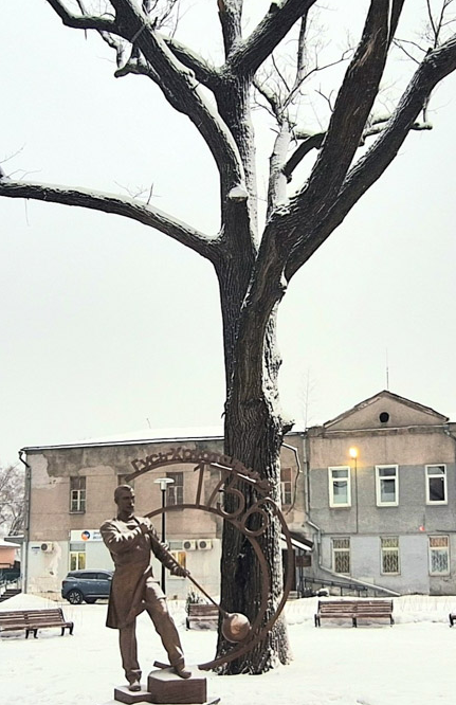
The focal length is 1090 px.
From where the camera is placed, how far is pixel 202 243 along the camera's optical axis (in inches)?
683

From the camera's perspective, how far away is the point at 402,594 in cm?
3731

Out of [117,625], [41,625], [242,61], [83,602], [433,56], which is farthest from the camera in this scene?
[83,602]

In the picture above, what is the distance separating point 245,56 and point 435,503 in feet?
76.9

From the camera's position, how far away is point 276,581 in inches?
630

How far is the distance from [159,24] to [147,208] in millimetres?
3314

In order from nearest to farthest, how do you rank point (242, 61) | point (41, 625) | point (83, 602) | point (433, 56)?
1. point (433, 56)
2. point (242, 61)
3. point (41, 625)
4. point (83, 602)

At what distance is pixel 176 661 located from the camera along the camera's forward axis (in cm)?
1221

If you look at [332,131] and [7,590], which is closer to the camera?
[332,131]

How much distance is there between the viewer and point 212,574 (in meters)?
39.8

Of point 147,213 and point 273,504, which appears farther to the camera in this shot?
point 147,213

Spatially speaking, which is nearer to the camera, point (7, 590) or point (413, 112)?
point (413, 112)

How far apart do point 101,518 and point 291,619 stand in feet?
59.2

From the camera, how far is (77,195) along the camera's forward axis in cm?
1674

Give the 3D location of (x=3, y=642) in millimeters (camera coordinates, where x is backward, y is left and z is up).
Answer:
(-21527, 4339, -5569)

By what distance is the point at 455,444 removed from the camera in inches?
1488

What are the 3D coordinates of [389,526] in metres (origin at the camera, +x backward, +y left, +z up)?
(-38.17, -5.52, -5.92)

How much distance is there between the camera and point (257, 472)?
16.1 metres

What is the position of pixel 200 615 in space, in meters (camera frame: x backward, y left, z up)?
(-23.90, 0.60, -5.60)

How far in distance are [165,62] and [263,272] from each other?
14.6ft

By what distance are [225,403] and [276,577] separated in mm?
2596

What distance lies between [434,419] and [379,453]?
7.42ft

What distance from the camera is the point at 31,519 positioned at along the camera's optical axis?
4360 cm
